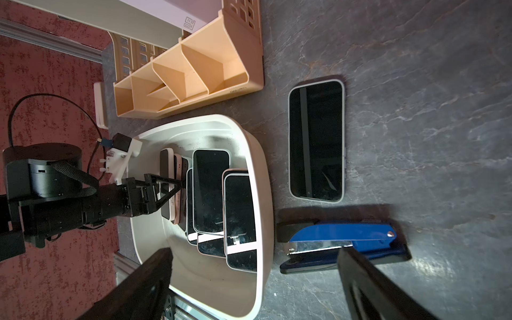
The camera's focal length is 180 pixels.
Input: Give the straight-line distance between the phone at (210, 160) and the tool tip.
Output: about 246 millimeters
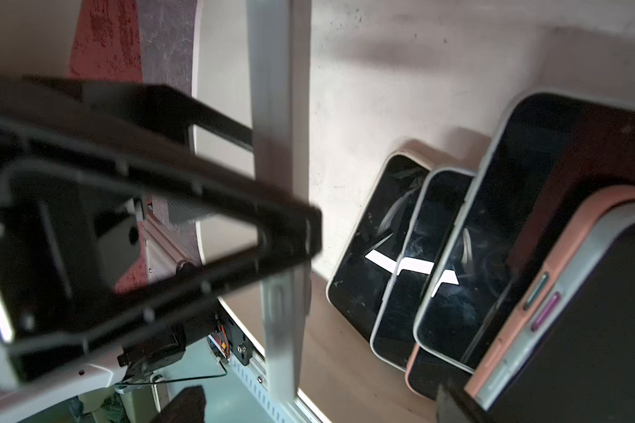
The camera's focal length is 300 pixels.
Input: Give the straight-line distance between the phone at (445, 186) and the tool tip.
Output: about 138 millimeters
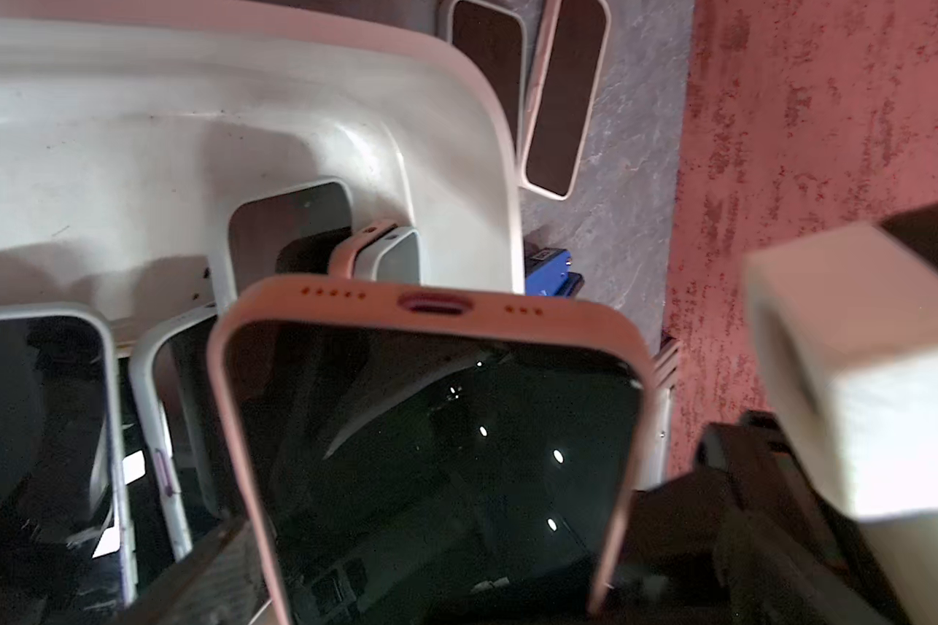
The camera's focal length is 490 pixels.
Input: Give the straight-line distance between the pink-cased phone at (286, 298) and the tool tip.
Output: about 58 millimeters
